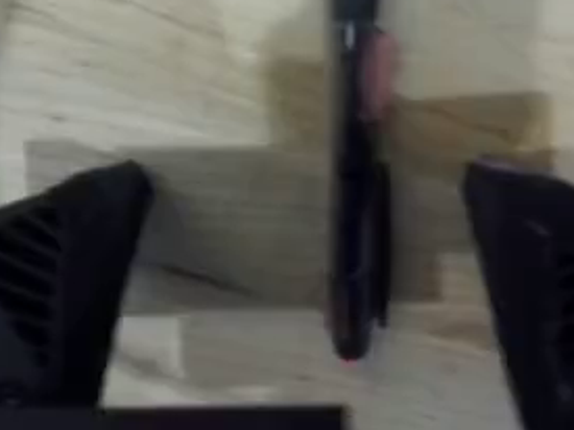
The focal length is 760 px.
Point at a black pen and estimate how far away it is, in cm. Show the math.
Position in the image: (362, 190)
Opposite edges: (334, 83), (386, 83)
Size in the image = 386 - 334 = 52 px
Real size ≈ 1.3 cm
Depth = focal length × real size / size in the image = 760 × 1.3 / 52 = 19.0 cm
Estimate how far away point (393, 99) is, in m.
0.20
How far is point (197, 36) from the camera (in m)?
0.20
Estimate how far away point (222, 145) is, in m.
0.21
